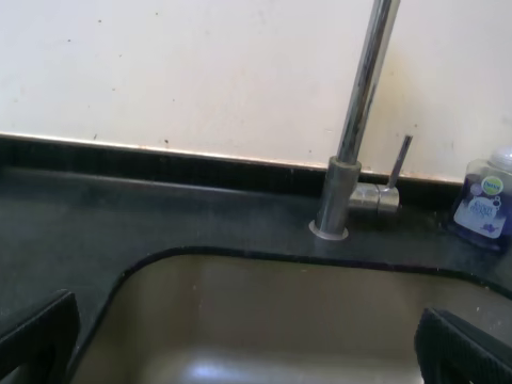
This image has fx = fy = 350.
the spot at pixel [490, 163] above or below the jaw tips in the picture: above
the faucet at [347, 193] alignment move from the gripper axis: right by 4.3 inches, down by 4.6 inches
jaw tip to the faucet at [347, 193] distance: 12.9 inches
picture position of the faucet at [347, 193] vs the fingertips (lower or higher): higher
